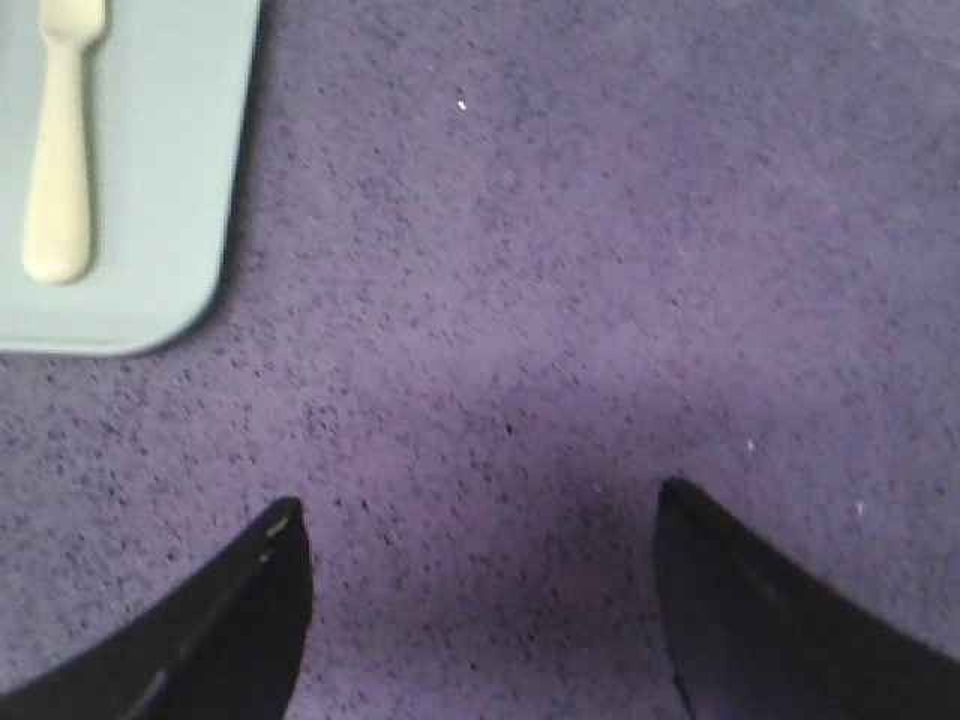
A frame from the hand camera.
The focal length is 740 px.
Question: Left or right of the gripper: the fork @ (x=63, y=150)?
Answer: Left, I think.

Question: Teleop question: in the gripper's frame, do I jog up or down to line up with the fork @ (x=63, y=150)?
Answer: Go up.

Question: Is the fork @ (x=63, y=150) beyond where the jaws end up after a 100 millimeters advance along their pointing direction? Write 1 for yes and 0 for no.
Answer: 1

